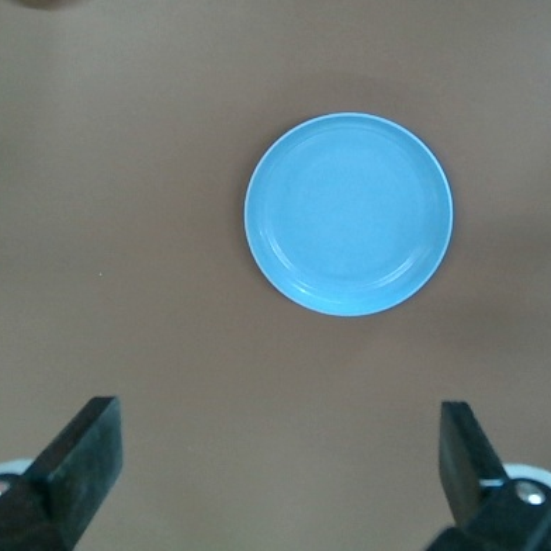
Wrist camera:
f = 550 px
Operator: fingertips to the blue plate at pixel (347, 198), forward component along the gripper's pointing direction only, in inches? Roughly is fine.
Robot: 15 in
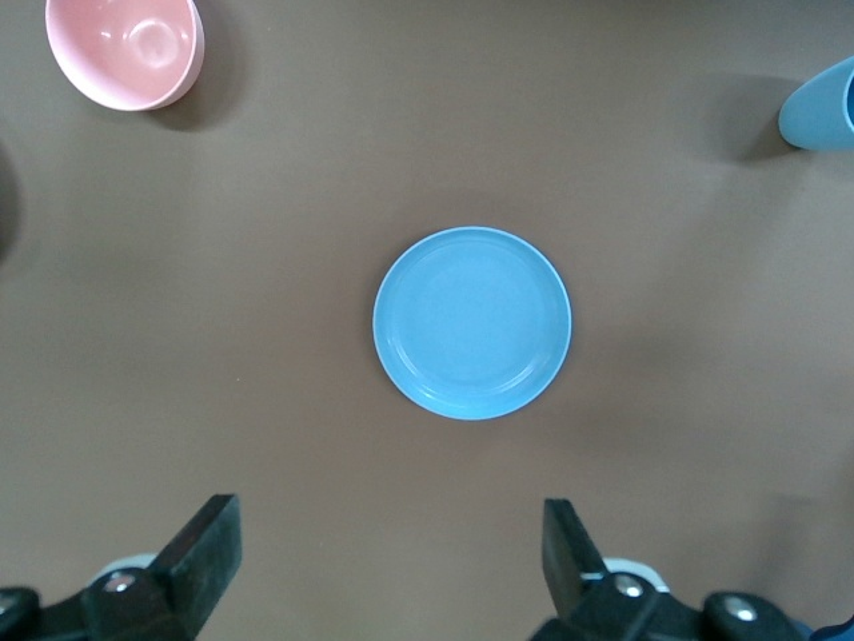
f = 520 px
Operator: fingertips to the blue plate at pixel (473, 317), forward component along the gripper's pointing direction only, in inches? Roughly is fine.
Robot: 15 in
